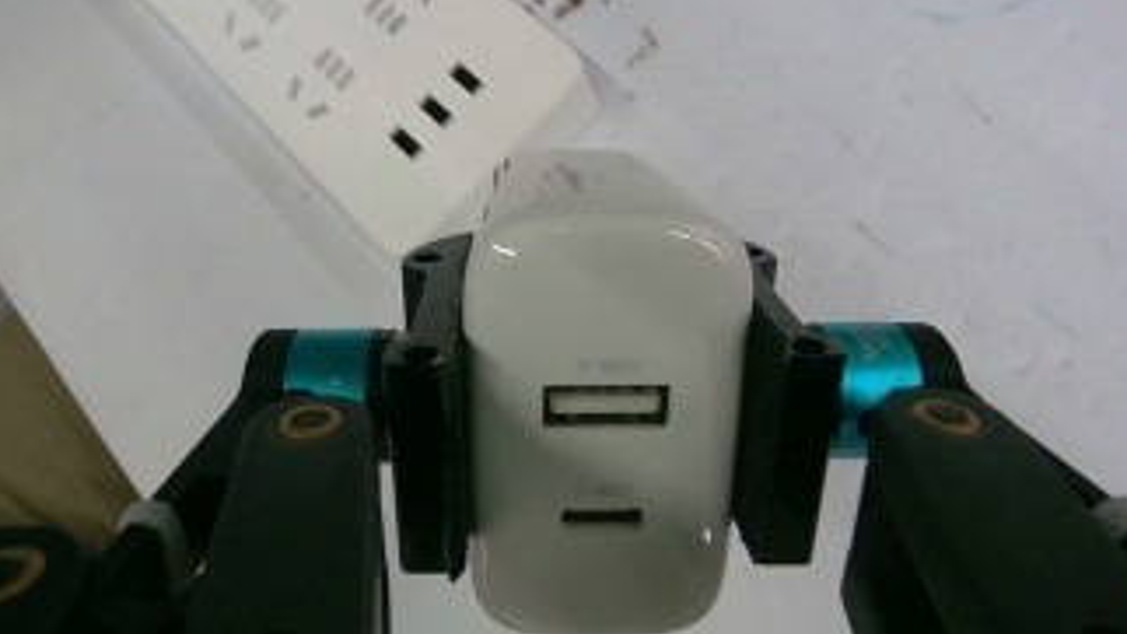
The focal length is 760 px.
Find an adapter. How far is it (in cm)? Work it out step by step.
Location: (607, 292)
Opposite edges: (470, 394), (740, 394)
Apparent size = 740 - 470 = 270 px
Physical size ≈ 3.2 cm
Depth = focal length · physical size / apparent size = 760 · 3.2 / 270 = 9.0 cm
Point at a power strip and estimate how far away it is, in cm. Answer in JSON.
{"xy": [407, 78], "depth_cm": 24.8}
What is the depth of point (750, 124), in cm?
24.4
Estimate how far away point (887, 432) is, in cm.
7.2
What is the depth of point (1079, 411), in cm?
20.4
